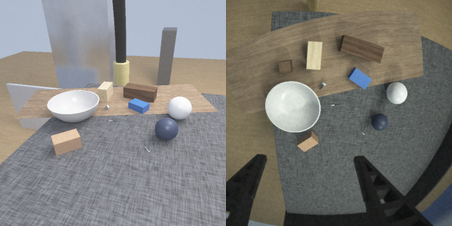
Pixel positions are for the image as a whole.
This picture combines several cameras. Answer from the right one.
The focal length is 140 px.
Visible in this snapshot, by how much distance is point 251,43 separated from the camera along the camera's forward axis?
311 millimetres

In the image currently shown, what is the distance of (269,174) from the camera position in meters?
1.85

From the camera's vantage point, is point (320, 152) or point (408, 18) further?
point (320, 152)

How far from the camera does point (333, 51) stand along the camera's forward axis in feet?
1.20

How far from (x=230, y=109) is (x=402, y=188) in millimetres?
1847

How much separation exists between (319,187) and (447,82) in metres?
0.74

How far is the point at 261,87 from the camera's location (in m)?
0.38

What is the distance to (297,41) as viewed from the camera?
336mm

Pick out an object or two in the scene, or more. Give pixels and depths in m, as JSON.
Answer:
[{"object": "block", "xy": [313, 55], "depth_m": 0.315}, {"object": "box", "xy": [307, 141], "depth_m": 0.444}, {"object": "bowl", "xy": [292, 106], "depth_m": 0.415}, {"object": "bolt", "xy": [322, 86], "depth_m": 0.395}, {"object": "ball", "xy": [396, 93], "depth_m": 0.382}]

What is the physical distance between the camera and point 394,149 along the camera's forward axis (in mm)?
571

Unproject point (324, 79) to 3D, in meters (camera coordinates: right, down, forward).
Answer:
(-0.041, -0.096, 0.396)

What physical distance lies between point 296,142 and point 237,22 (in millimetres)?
1356

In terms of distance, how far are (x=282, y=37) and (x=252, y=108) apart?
25.0cm

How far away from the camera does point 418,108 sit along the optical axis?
0.49 m

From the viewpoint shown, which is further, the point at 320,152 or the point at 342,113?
the point at 320,152

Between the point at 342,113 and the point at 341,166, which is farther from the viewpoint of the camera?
the point at 341,166

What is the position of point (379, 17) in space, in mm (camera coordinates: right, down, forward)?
(127, -269, 335)

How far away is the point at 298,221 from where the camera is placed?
70.9 cm
